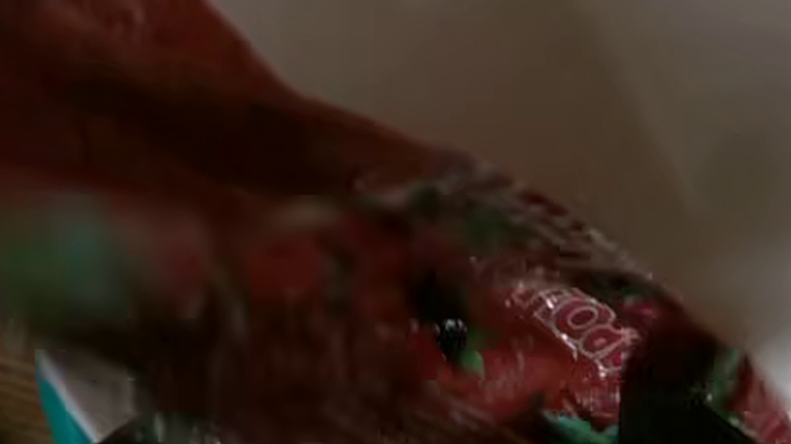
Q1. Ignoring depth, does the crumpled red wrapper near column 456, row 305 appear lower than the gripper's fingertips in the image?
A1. no

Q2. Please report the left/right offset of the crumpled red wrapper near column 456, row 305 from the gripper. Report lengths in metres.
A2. 0.004 m to the right

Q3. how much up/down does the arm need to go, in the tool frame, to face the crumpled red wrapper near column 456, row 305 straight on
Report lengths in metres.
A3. 0.016 m up

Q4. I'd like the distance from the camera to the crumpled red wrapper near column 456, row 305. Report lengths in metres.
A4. 0.089 m

